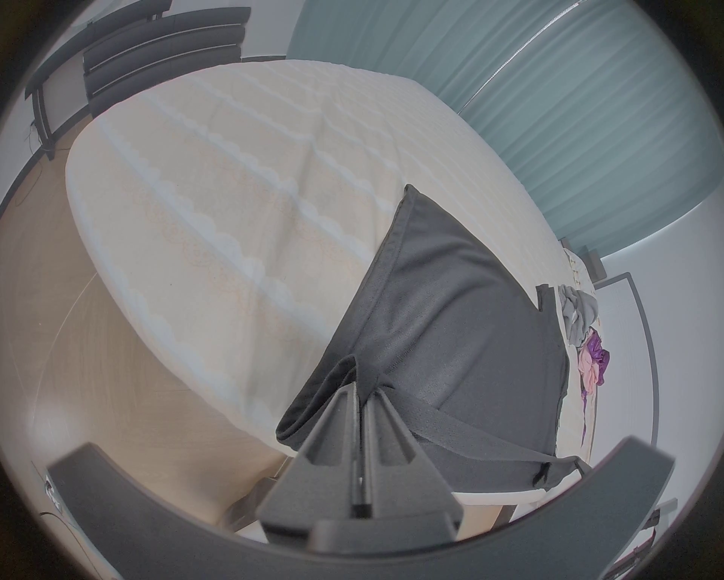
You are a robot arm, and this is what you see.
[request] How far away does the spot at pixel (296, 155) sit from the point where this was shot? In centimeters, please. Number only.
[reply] 18.1
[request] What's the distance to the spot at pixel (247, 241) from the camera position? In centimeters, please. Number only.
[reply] 13.4
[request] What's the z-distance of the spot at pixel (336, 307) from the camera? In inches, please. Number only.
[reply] 6.0
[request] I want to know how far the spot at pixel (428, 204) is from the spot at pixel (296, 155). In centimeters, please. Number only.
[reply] 17.5
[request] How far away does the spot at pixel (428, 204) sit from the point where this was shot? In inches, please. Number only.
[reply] 9.7
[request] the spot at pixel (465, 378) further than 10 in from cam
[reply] No
